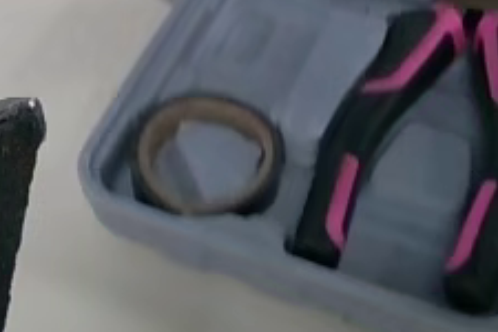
<question>Give me the range from the camera to the pliers at (483, 16).</question>
<answer>~27.8 cm</answer>
<question>Check whether the tape roll at (222, 111) measures more than 7 cm from side to side. Reply YES or NO.</question>
<answer>NO</answer>
<question>Any idea how far the pliers at (483, 16) is from the tape roll at (222, 111)?</question>
<answer>~9.0 cm</answer>
